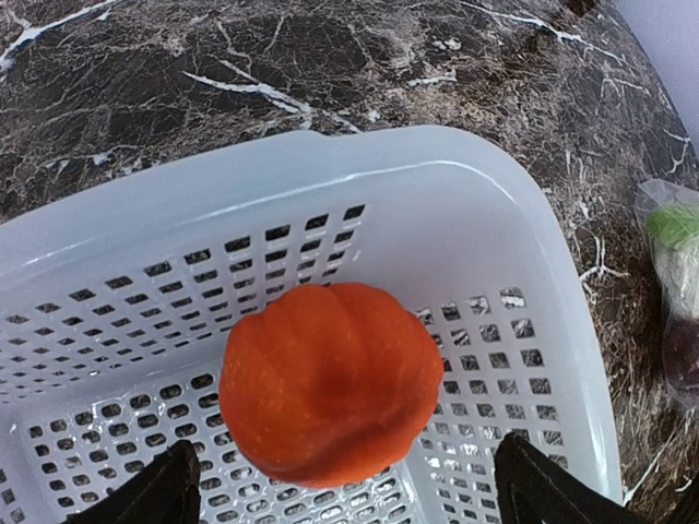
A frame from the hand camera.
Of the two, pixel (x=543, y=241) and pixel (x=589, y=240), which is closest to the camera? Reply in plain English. The closer one is pixel (x=543, y=241).
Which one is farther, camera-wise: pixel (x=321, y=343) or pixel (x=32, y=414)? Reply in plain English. Pixel (x=32, y=414) is more distant.
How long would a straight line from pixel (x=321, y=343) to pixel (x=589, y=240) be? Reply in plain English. ~24.7 cm
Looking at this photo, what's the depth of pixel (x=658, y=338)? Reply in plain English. I'd say 26.0 cm.
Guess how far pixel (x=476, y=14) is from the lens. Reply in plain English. 26.1 cm from the camera.
